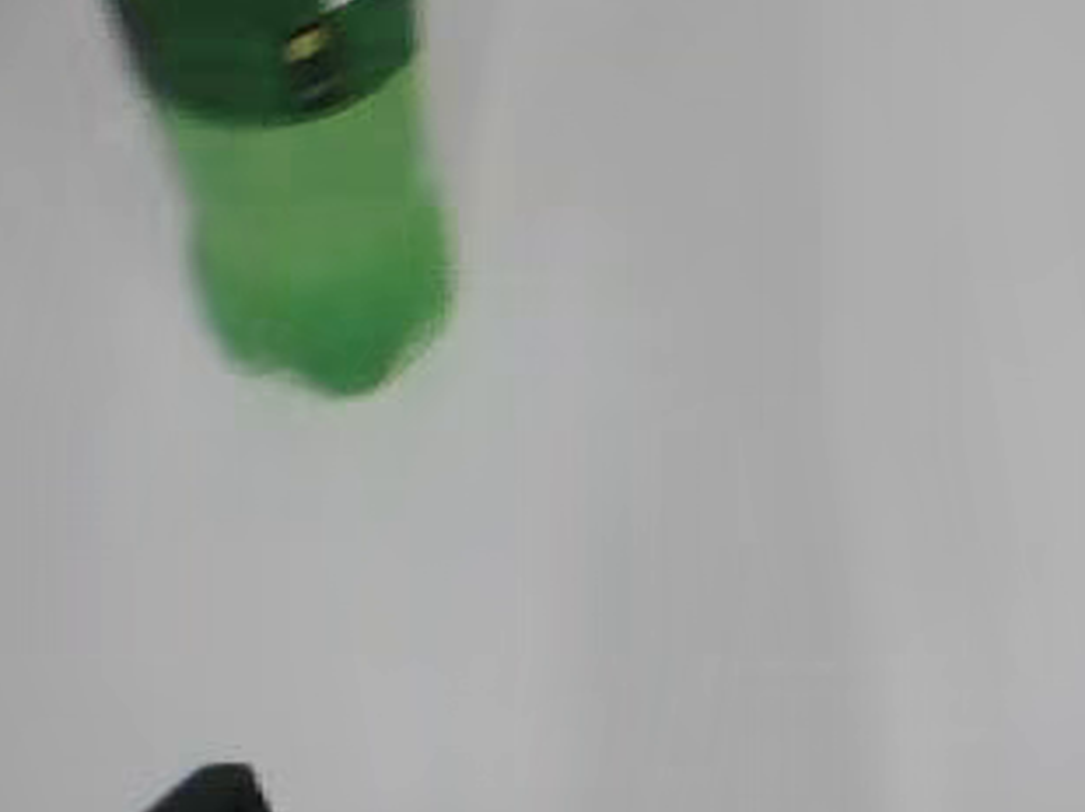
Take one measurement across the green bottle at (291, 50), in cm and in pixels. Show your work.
Physical size ≈ 5.1 cm
Opposite edges: (151, 89), (411, 18)
Size in the image = √((411 − 151)² + (89 − 18)²) = 270 px
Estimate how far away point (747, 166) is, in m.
0.457
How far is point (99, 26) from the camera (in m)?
0.475
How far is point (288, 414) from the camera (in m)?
0.413
